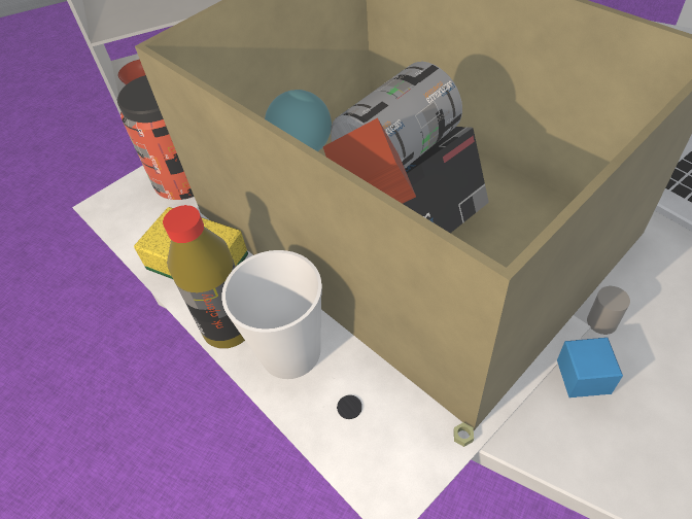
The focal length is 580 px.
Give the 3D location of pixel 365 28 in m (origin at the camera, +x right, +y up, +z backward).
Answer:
(0.024, 0.289, -0.729)

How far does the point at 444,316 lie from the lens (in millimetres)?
418

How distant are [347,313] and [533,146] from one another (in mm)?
294

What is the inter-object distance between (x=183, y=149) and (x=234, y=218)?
3.43 inches

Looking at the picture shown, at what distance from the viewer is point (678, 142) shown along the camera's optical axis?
1.626ft

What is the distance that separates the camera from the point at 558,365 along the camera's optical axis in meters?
0.536

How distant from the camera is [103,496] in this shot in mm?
1330

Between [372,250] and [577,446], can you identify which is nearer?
[372,250]

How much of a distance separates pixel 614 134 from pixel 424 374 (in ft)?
0.993

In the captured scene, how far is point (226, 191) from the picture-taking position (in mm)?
587

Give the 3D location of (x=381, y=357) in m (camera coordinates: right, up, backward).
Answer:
(0.034, -0.094, -0.558)

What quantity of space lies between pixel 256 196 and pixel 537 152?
0.327 m

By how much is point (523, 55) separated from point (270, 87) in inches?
10.89

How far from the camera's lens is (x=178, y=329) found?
1.601m

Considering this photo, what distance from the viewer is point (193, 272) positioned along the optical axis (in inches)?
19.15

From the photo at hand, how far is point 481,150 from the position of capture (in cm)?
72.0

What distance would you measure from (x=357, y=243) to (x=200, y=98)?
0.187 meters

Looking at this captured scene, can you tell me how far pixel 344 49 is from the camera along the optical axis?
28.45 inches

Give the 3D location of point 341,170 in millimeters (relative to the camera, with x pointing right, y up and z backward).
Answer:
(-3, 62, -403)
